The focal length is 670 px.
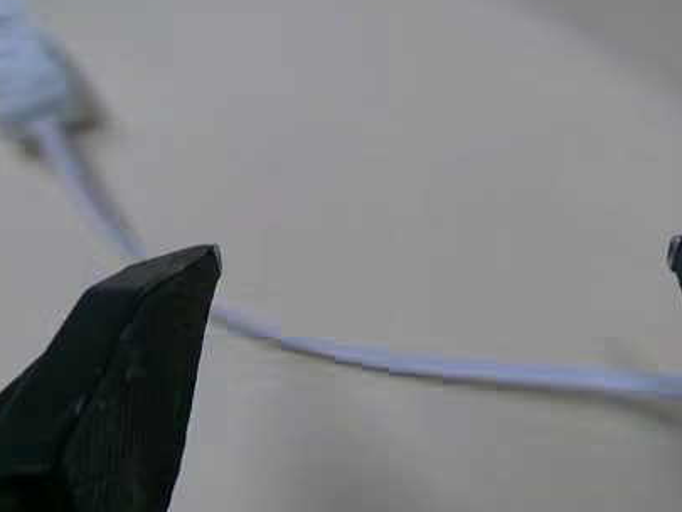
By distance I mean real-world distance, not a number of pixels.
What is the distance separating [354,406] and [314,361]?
0.62 inches

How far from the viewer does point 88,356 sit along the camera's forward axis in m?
0.068

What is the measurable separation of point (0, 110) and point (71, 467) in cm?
16.4

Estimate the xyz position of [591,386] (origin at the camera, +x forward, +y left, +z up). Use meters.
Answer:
(0.145, -0.055, -0.029)

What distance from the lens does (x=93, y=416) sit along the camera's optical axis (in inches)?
2.51

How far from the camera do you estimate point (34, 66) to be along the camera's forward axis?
20.0 centimetres

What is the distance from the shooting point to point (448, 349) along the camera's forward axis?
0.516 ft

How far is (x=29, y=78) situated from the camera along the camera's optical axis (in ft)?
0.651

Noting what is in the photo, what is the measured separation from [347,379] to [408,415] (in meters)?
0.016

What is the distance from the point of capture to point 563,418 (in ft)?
0.463

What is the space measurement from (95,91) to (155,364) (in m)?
0.169

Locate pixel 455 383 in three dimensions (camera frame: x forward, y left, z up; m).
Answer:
(0.151, -0.026, -0.028)

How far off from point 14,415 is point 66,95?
0.159 metres

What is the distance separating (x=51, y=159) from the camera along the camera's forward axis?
20.6cm

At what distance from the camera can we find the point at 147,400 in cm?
7.5

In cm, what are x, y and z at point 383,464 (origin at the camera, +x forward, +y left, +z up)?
(13.3, -0.8, -4.0)

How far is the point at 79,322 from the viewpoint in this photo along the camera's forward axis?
7.3 cm
